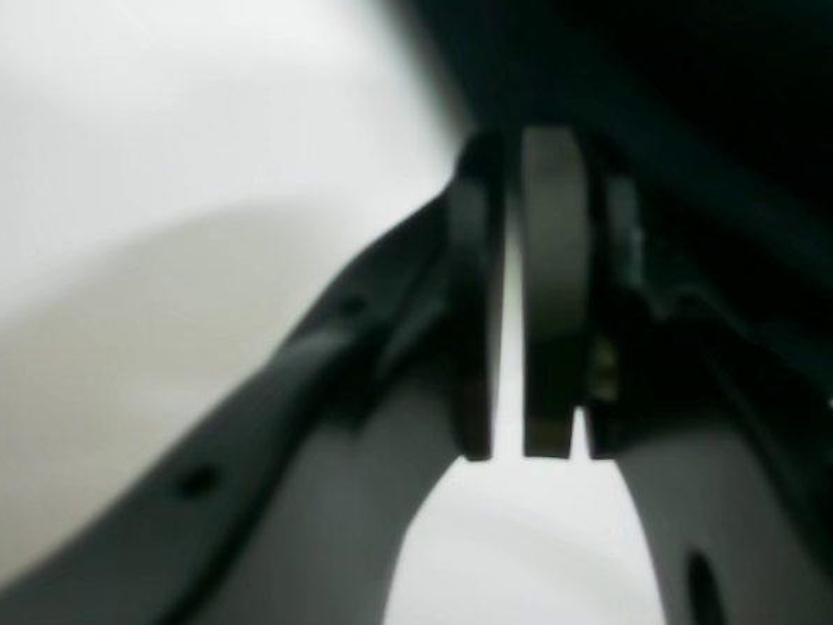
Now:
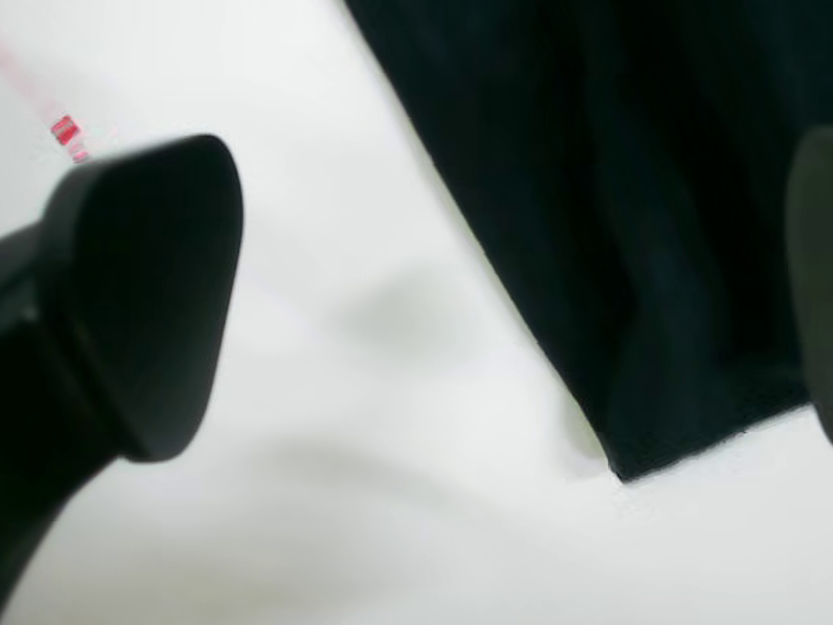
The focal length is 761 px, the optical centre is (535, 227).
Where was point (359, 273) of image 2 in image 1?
out of view
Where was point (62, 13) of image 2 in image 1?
out of view
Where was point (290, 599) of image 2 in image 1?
out of view
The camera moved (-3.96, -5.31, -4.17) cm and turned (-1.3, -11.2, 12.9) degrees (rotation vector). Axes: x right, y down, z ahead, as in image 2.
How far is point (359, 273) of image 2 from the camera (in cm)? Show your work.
Match in image 1: out of view, so can't triangulate
Depth ≈ 23.2 cm
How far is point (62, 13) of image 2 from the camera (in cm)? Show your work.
Match in image 1: out of view, so can't triangulate
Depth ≈ 22.5 cm
